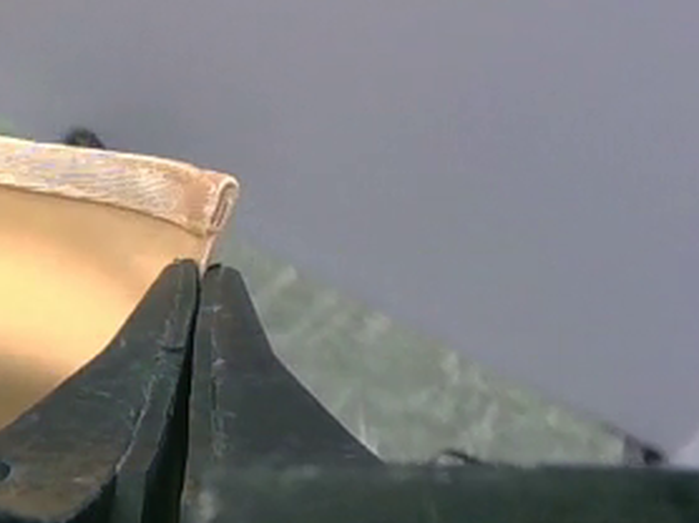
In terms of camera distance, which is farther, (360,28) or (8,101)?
(8,101)

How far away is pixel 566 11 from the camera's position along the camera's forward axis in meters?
0.689

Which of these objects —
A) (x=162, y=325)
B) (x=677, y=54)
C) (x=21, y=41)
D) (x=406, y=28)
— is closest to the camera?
(x=162, y=325)

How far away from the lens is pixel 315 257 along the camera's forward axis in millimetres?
898

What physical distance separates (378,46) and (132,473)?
2.294ft

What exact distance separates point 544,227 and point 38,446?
74.7cm

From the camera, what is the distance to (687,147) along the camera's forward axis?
0.726 metres

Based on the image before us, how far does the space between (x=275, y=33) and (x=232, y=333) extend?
0.682 meters

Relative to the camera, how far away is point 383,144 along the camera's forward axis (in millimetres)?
802

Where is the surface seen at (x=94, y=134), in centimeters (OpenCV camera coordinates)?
(-23.3, -11.6, 88.0)

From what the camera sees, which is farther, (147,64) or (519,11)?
(147,64)

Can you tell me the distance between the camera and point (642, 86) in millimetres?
708

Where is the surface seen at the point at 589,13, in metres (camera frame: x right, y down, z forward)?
(0.163, -0.170, 0.685)

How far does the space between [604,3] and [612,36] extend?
25 mm

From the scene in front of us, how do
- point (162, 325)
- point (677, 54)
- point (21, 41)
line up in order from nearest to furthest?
point (162, 325) → point (677, 54) → point (21, 41)

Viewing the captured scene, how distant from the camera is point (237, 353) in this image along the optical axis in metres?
0.107

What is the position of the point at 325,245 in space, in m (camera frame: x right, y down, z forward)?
(-0.023, -0.016, 0.885)

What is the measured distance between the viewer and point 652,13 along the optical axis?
67.2cm

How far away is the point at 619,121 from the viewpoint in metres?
0.729

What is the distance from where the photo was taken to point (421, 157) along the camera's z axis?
2.622ft

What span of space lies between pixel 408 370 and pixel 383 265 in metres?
0.093

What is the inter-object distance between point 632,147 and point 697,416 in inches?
10.51

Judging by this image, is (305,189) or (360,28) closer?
(360,28)
